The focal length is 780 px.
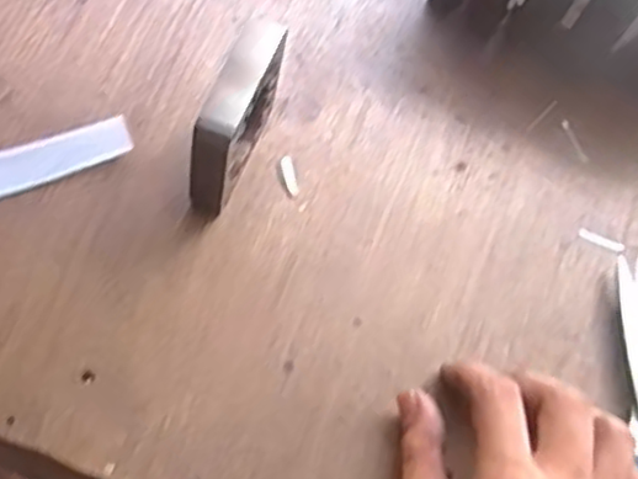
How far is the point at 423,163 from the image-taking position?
449 millimetres

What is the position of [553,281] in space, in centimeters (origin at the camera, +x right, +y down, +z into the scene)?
(12.2, 2.2, 43.0)

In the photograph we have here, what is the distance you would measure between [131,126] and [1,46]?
9.4 cm

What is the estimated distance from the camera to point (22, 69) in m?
0.434

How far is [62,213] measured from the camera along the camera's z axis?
400 mm

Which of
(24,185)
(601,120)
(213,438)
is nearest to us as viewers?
(213,438)

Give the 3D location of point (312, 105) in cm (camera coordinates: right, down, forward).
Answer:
(-0.5, -7.7, 45.4)

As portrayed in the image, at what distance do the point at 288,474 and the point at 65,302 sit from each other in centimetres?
13.7

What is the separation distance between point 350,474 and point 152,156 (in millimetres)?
196

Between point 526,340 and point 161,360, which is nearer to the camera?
point 161,360

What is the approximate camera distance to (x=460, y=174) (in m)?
0.449

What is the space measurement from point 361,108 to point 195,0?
123 mm

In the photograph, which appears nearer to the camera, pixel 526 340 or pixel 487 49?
pixel 526 340

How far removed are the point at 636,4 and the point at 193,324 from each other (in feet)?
0.963

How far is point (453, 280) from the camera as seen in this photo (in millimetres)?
420

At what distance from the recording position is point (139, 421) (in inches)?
14.14

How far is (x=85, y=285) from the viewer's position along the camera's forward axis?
38.4 cm

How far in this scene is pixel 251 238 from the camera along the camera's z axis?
1.353 feet

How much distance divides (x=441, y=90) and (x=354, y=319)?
0.519ft

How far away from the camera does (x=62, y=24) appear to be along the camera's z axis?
1.482 ft

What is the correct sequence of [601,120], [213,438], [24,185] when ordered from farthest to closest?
[601,120] → [24,185] → [213,438]

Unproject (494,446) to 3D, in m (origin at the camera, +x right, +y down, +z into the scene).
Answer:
(0.070, 0.085, 0.328)
